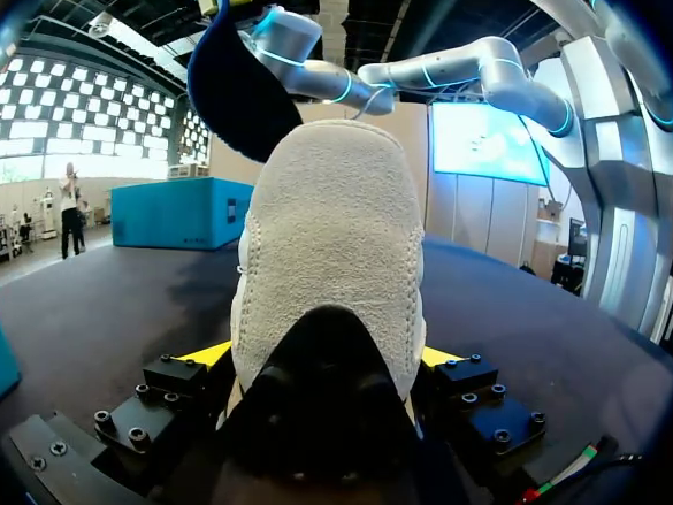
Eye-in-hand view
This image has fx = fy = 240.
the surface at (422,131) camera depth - 2.0 m
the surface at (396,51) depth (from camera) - 3.6 m
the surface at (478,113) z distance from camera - 1.5 m
